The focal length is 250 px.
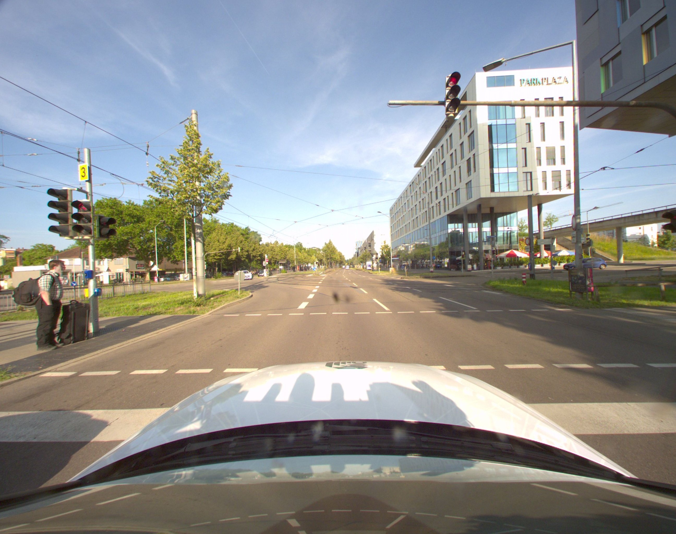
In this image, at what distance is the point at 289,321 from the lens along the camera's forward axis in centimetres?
700

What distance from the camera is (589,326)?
5.89 metres

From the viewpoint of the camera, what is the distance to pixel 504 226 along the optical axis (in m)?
48.3

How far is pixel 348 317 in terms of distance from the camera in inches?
290

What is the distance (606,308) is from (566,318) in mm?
2425

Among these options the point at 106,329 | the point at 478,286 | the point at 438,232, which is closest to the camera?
the point at 106,329

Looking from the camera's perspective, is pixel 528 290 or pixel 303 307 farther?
pixel 528 290

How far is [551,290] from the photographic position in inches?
467

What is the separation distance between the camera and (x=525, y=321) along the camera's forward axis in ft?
21.4

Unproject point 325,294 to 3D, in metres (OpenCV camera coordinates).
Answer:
(-0.91, 1.51, 13.27)

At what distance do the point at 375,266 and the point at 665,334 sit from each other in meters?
54.4

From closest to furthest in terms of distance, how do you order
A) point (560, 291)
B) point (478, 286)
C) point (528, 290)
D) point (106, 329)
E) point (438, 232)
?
1. point (106, 329)
2. point (560, 291)
3. point (528, 290)
4. point (478, 286)
5. point (438, 232)

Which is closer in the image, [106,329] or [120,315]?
[106,329]

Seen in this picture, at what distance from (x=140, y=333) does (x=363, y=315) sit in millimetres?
5657

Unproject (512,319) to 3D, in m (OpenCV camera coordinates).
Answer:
(4.51, 1.41, 6.72)

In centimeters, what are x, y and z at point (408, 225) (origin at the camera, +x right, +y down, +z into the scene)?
(2062, -1249, 7912)

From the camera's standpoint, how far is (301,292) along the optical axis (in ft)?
49.2

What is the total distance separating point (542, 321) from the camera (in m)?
6.46

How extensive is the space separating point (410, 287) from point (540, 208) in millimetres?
40318

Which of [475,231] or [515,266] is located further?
[475,231]

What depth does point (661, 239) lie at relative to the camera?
169ft

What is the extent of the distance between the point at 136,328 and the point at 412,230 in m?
73.7

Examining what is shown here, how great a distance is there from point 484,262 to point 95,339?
4877 centimetres
